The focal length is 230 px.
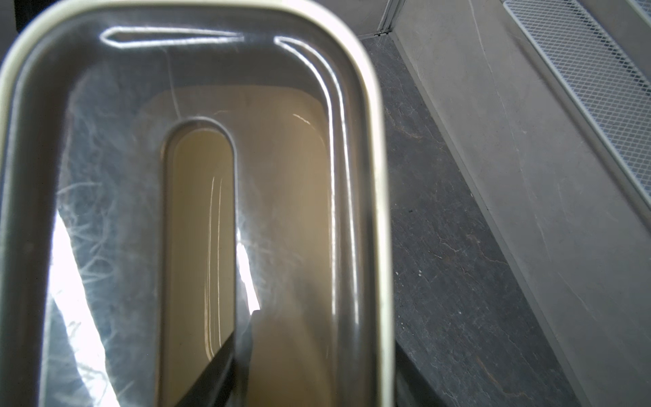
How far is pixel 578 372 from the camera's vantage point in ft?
1.531

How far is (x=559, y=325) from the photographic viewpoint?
0.476 metres

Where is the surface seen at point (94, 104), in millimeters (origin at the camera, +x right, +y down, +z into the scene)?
(-70, -30, 73)

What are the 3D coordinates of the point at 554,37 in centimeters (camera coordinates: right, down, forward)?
(34.6, -22.2, 32.7)

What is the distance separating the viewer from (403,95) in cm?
63.4

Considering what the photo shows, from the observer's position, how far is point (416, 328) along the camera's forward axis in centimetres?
47.1

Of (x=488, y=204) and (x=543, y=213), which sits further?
(x=488, y=204)

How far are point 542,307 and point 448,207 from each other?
27.5cm

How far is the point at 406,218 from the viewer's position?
536mm

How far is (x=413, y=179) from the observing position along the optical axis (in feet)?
1.852

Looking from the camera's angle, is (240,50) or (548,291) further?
(548,291)

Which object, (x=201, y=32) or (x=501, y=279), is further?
(x=501, y=279)

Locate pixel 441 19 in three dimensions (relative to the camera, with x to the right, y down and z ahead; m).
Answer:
(0.307, -0.412, 0.546)

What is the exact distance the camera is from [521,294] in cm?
51.0

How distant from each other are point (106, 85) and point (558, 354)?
78.5 centimetres

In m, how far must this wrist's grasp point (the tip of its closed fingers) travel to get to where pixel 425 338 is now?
0.482

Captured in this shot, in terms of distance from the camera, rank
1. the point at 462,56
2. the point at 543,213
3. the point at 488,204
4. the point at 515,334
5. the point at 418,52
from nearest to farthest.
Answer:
the point at 543,213, the point at 515,334, the point at 462,56, the point at 488,204, the point at 418,52

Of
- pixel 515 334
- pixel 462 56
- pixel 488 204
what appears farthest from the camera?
pixel 488 204

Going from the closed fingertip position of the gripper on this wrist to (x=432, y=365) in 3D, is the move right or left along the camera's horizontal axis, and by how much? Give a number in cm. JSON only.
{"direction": "right", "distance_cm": 23.6}

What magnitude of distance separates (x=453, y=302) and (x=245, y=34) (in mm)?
586

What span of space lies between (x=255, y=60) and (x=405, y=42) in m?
0.778

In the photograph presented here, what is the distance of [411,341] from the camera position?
18.25 inches

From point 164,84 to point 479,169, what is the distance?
0.668 m

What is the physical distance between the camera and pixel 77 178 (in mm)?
74

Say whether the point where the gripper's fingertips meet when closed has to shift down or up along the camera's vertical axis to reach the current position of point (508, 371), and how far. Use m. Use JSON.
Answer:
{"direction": "down", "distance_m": 0.267}

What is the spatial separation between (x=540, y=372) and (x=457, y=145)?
0.492 m

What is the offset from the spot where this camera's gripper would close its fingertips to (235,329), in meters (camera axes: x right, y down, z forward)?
(-0.030, -0.008, -0.011)
